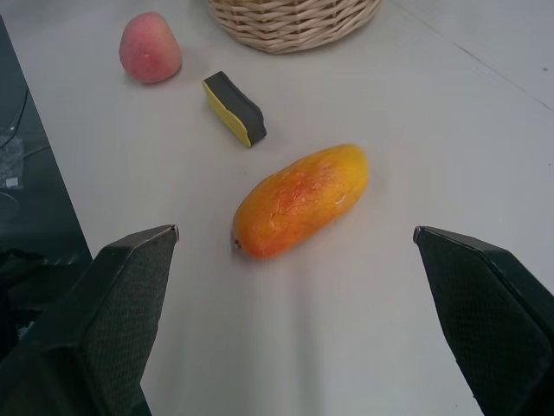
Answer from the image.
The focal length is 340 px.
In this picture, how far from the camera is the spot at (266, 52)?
13.9 inches

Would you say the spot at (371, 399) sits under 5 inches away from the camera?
No

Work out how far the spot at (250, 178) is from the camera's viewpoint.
11.2 inches

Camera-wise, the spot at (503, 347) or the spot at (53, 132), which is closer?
The spot at (503, 347)

